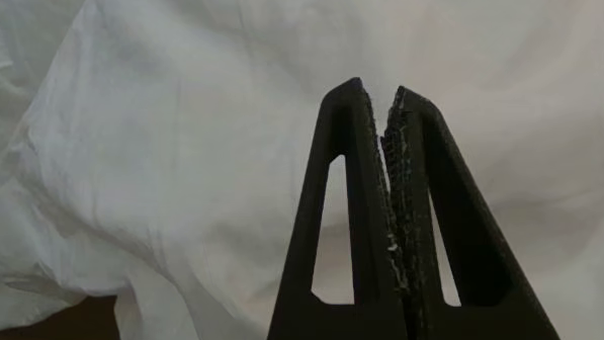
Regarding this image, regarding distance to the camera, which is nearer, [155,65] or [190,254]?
[190,254]

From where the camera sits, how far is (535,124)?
0.672ft

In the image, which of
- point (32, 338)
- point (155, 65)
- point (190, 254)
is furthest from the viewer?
point (32, 338)

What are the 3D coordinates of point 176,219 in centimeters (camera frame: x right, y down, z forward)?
(-3.7, 1.4, 19.9)

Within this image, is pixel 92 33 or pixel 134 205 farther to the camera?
pixel 92 33

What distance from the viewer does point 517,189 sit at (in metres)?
0.210

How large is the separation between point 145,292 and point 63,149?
0.067 m

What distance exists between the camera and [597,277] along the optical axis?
255mm

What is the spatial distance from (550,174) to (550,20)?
0.053 meters

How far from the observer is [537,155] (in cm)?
20.7

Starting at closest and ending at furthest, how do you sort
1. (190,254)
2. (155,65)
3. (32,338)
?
1. (190,254)
2. (155,65)
3. (32,338)

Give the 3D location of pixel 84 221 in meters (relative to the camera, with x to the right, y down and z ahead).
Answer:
(-0.074, 0.017, 0.231)

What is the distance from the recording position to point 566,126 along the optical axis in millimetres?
209

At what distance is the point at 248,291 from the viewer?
0.188 meters

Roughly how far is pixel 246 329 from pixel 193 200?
4.2cm

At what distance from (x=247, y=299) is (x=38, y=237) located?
0.146 meters

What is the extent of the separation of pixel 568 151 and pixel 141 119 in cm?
14.6

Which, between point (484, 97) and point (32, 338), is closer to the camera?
point (484, 97)

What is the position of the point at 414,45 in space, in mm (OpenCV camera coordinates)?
(35, -39, 201)

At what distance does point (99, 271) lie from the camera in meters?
0.260

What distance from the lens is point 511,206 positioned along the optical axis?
215 millimetres

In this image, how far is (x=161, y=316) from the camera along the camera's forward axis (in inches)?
8.76
